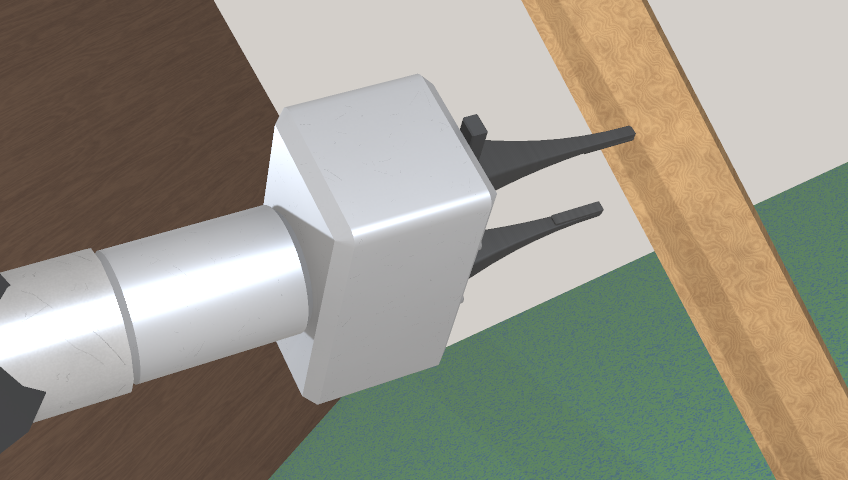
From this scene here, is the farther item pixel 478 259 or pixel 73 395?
pixel 478 259

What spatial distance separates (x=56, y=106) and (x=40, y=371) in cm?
411.9

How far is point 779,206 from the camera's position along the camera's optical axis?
4557mm

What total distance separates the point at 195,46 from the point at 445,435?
1.686m

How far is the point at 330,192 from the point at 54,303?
94mm

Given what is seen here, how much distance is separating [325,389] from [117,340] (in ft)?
0.311

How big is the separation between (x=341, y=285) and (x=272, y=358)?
4410 mm

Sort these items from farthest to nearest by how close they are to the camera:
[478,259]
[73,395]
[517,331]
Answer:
[517,331] > [478,259] > [73,395]

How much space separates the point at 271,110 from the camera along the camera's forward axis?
5403 mm

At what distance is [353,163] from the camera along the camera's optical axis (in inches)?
20.72

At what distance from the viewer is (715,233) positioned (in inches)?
61.31

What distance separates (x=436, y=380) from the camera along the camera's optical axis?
4.730m

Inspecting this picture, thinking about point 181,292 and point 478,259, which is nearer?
point 181,292

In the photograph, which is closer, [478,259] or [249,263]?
[249,263]

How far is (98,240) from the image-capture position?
14.592ft

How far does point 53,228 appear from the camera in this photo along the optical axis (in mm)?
4316

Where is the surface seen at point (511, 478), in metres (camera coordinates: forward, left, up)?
(3.632, -0.196, -0.534)

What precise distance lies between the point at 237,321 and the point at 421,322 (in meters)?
0.073

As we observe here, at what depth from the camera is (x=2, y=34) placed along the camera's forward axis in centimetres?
443.0

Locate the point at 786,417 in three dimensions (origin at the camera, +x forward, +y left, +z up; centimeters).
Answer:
(159.8, -35.7, -17.5)

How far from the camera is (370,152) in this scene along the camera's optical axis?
1.739ft

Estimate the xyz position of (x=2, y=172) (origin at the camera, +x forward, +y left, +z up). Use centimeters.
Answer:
(423.3, 109.9, 17.6)

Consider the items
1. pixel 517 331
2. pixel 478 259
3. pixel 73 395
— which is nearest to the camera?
pixel 73 395
